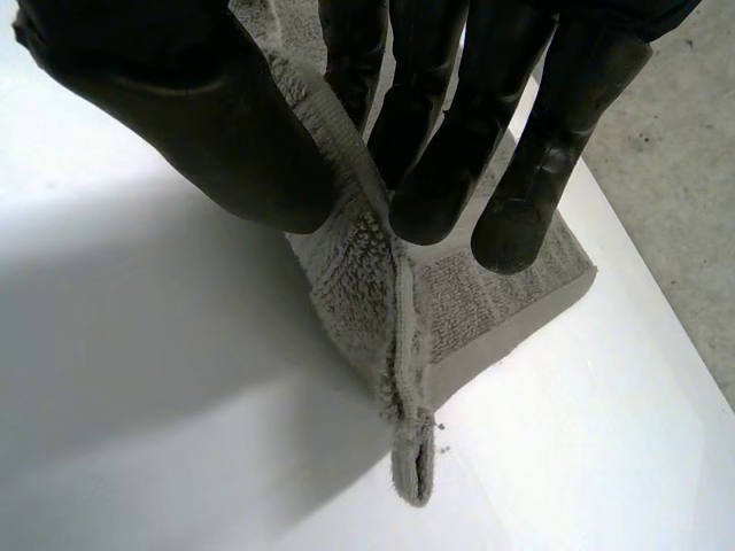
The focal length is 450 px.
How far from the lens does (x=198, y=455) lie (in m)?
0.155

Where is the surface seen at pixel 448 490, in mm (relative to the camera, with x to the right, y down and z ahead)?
(40, 103, 211)

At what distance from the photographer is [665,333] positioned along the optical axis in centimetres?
54.4

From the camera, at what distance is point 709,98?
1.800 ft

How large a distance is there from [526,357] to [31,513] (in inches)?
10.46

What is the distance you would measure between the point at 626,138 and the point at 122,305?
0.662m

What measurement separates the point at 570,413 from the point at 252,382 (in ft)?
0.762

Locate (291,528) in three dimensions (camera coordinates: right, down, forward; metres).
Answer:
(-0.026, 0.092, 0.161)

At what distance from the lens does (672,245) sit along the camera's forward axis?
604 mm

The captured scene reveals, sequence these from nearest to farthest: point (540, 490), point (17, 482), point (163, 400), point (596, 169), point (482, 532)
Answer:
1. point (17, 482)
2. point (163, 400)
3. point (482, 532)
4. point (540, 490)
5. point (596, 169)

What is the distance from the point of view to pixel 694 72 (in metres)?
0.553

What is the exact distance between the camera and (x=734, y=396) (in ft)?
1.954

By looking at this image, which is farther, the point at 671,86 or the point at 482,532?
the point at 671,86

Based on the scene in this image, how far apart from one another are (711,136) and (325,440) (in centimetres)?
62.6

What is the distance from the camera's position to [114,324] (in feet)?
0.515

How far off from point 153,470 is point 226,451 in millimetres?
25

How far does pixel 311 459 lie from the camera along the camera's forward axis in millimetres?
178

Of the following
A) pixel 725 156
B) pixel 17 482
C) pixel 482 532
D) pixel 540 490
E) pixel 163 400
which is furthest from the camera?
pixel 725 156

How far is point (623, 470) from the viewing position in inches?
12.58

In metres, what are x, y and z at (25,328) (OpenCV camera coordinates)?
(-0.107, 0.018, 0.142)

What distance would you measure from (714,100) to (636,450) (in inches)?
17.87

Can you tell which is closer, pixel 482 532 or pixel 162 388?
pixel 162 388

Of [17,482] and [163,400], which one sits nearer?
[17,482]
